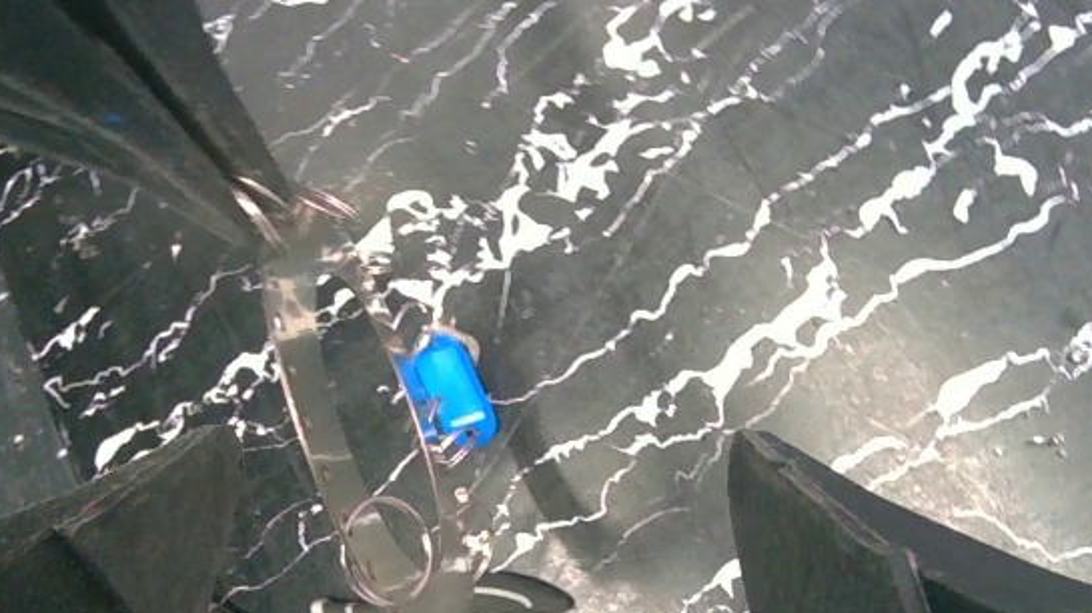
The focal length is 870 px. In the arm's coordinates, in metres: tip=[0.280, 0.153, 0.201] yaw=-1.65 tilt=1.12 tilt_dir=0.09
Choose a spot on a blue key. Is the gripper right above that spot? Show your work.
Blue key: at (441, 377)
Spot straight below the gripper: (657, 493)
Offset right in the picture: about -0.075 m
Offset up in the picture: about 0.044 m
Picture right, in the arm's axes = (cos(yaw), sin(yaw)) = (cos(-1.65), sin(-1.65)) = (-0.079, -0.997)
Picture up, in the arm's axes = (-sin(yaw), cos(yaw)) = (0.997, -0.079)
Move = offset right * picture right + offset up * picture up = -0.075 * (-0.079, -0.997) + 0.044 * (0.997, -0.079) = (0.050, 0.071) m
New position = tip + move = (0.280, 0.153) + (0.050, 0.071) = (0.330, 0.224) m
Length of the move = sqrt(0.050^2 + 0.071^2) = 0.087 m
Lined up (within 0.02 m)? 0.087 >= 0.02, so no
